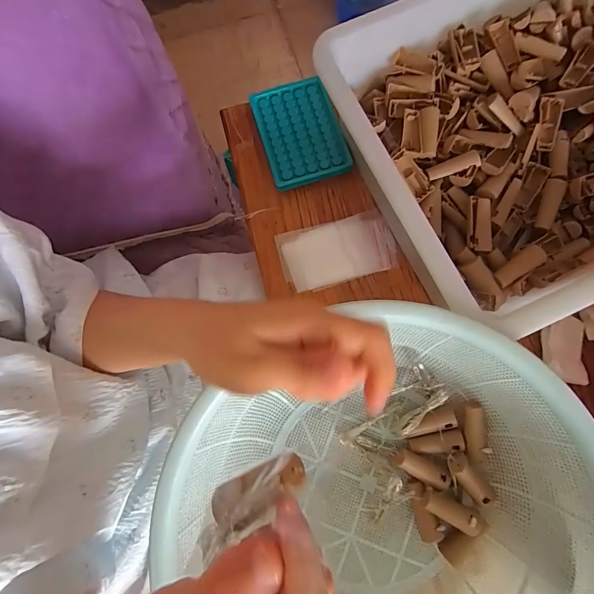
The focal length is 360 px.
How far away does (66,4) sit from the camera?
0.843 feet

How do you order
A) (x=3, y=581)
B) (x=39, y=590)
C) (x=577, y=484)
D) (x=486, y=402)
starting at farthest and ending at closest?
1. (x=486, y=402)
2. (x=577, y=484)
3. (x=39, y=590)
4. (x=3, y=581)

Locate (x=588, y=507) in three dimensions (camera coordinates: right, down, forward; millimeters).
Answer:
(215, 155, 263)

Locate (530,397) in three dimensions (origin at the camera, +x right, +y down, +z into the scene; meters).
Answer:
(0.183, 0.078, 0.278)

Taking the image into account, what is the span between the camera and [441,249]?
0.283 m

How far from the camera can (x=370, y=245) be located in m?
0.413

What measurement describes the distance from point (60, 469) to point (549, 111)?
20.08 inches

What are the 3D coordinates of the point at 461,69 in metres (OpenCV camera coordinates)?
(0.165, -0.228, 0.347)

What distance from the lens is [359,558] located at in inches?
13.64

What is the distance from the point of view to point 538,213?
13.48 inches

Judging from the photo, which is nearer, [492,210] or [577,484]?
[577,484]

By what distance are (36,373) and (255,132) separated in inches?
13.57

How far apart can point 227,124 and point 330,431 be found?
393 mm

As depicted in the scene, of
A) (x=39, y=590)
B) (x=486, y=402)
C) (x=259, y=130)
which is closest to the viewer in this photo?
(x=39, y=590)

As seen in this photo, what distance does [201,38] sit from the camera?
3.583ft

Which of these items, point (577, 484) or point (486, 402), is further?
point (486, 402)

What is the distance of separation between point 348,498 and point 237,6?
138.4 cm

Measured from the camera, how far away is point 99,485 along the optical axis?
0.865 ft

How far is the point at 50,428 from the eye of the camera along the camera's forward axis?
0.781ft

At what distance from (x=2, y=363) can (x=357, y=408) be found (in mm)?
286

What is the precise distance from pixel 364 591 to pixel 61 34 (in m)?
0.542

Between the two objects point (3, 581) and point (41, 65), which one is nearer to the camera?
point (3, 581)

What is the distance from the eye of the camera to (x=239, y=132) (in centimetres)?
44.7
